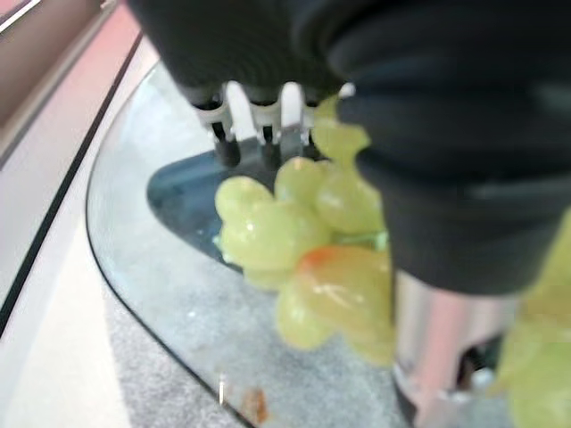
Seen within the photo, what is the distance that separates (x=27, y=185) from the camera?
1.058 m

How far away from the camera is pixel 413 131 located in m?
0.053

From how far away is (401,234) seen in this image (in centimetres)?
6.3

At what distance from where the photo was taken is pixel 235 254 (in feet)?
0.426

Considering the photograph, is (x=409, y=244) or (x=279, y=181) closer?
(x=409, y=244)

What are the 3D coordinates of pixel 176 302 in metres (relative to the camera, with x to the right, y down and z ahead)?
(-0.085, 0.053, 0.205)

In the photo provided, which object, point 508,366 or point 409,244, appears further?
point 508,366

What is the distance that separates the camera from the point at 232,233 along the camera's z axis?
132mm

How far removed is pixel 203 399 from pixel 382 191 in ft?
2.010

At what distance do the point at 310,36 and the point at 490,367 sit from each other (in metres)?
0.091

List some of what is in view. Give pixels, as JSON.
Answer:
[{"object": "grapes", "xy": [295, 241]}]

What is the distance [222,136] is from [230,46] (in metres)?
0.071

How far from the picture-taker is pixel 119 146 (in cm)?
34.5

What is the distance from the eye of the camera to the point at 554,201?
4.3 cm

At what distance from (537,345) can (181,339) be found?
0.574 ft

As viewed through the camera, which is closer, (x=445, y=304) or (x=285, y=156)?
(x=445, y=304)

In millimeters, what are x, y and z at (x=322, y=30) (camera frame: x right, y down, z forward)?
(6, -42, 59)

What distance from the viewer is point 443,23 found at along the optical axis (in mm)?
44
